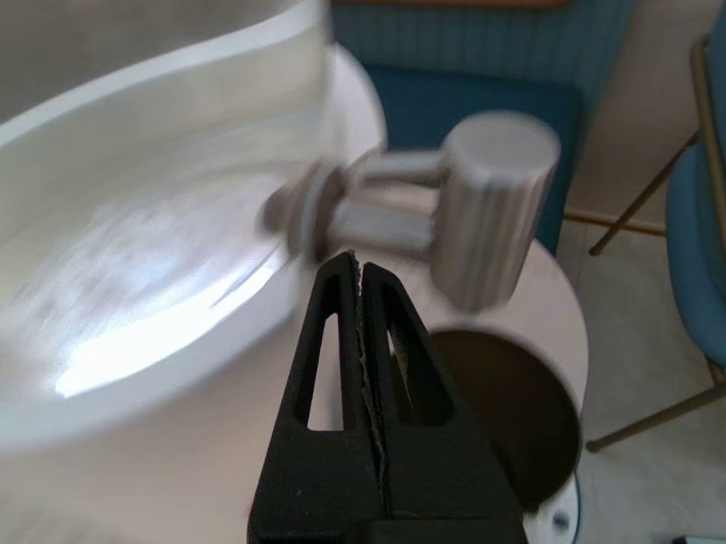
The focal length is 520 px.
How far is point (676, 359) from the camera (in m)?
1.141
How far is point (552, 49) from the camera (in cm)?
101.5
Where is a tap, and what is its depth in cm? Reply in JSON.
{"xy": [488, 209], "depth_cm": 11.9}
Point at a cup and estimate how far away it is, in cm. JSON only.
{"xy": [513, 417], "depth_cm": 21.6}
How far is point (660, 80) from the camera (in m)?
1.033
